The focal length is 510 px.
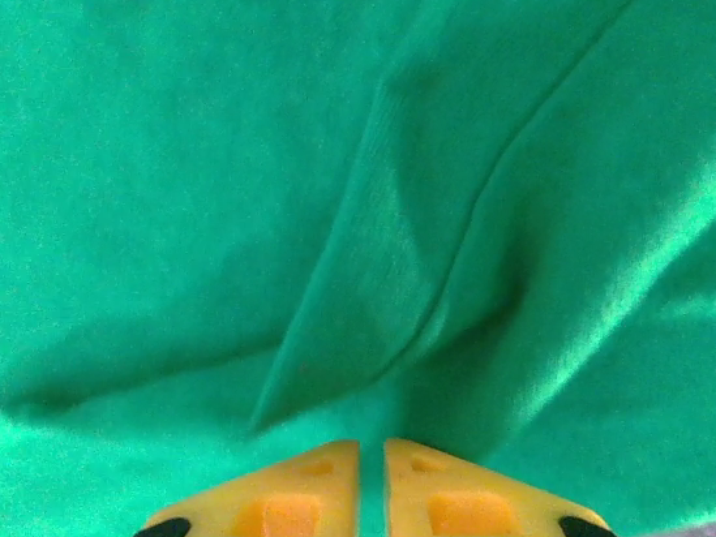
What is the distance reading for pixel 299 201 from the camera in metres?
0.086

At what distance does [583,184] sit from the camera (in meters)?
0.073

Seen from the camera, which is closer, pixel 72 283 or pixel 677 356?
pixel 677 356

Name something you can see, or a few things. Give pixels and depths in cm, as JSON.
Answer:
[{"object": "green cloth", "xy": [352, 290], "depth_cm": 8.9}]

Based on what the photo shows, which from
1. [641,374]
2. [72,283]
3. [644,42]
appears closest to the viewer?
[644,42]

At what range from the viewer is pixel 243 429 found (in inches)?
4.37

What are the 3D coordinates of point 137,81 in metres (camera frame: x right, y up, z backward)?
(-0.035, 0.030, -0.082)

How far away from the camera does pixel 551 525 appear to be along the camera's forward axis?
6.1cm

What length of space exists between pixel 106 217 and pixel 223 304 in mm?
27

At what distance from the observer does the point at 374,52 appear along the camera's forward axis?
0.071 meters

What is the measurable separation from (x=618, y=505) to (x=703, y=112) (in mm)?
73

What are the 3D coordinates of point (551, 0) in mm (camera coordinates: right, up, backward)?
(24, 34, -63)

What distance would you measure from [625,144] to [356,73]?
39 mm

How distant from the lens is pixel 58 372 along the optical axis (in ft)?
0.412

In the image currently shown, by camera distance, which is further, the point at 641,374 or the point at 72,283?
the point at 72,283

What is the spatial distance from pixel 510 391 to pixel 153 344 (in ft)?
0.247

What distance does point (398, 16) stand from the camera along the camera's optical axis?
0.067 m

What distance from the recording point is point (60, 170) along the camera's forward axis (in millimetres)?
95
